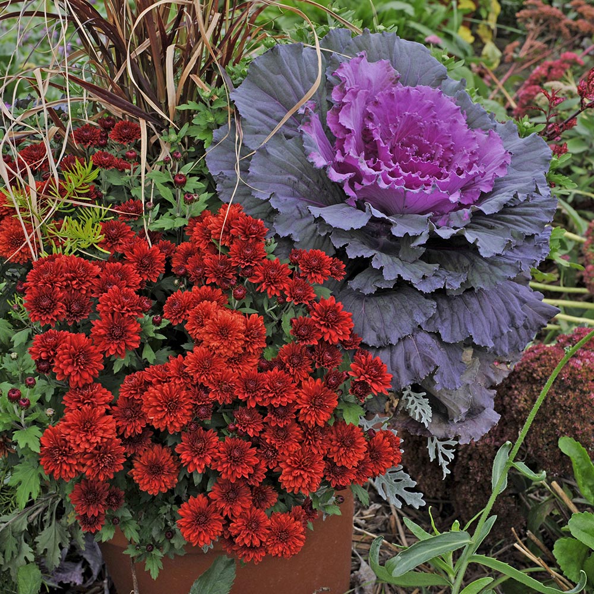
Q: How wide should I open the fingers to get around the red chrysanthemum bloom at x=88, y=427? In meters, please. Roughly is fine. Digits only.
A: 0.04
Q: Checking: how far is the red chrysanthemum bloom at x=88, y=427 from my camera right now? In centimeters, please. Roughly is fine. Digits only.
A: 85
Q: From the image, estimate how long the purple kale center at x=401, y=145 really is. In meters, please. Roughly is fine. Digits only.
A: 0.20
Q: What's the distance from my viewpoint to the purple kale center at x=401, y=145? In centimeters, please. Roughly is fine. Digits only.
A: 108
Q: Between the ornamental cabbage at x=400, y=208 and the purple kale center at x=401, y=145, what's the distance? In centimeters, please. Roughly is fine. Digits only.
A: 7
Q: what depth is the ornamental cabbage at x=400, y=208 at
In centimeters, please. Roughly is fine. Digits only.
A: 105
